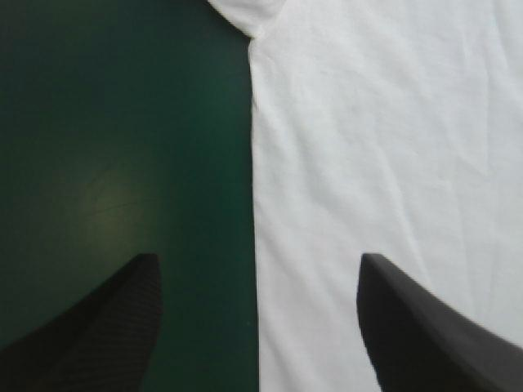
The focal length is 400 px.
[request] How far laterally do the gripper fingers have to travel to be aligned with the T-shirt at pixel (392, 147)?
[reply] 70mm right
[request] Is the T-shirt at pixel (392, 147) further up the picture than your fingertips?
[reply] yes
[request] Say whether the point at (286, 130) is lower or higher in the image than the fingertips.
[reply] higher
